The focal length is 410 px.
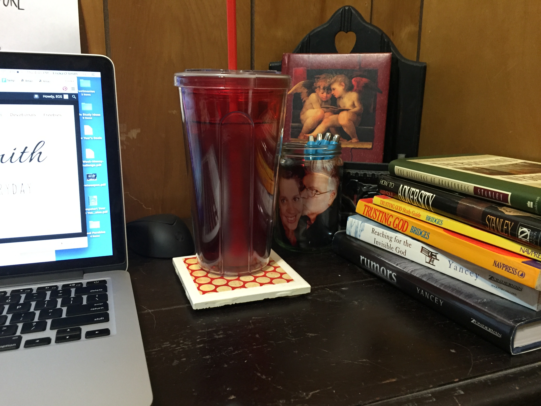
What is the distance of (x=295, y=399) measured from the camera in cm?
33

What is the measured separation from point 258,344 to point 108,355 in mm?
137

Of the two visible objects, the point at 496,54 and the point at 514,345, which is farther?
the point at 496,54

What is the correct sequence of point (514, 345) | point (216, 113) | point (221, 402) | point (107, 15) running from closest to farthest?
point (221, 402)
point (514, 345)
point (216, 113)
point (107, 15)

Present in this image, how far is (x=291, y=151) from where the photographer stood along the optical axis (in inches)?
23.6

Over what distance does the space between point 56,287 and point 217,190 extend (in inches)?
8.3

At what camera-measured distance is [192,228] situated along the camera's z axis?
671 mm

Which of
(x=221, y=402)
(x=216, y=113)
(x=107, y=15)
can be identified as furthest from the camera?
(x=107, y=15)

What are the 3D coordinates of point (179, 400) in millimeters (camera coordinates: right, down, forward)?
(-72, 157, 327)

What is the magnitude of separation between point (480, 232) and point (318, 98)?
0.37 meters

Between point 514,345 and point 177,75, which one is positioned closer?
point 514,345

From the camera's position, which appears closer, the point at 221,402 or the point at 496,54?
the point at 221,402

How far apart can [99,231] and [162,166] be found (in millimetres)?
233

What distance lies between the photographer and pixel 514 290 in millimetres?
421

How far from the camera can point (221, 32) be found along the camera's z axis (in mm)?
709

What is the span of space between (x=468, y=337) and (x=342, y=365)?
0.15 metres

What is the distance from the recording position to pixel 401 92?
0.75 metres

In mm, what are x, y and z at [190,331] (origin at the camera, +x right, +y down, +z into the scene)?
(-82, 132, 424)

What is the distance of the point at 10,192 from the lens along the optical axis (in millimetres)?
476

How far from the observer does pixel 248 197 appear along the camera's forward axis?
52 centimetres

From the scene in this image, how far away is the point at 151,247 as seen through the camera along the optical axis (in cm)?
60

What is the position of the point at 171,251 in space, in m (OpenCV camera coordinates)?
(-0.15, 0.07, 0.60)

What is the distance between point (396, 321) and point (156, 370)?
250 mm
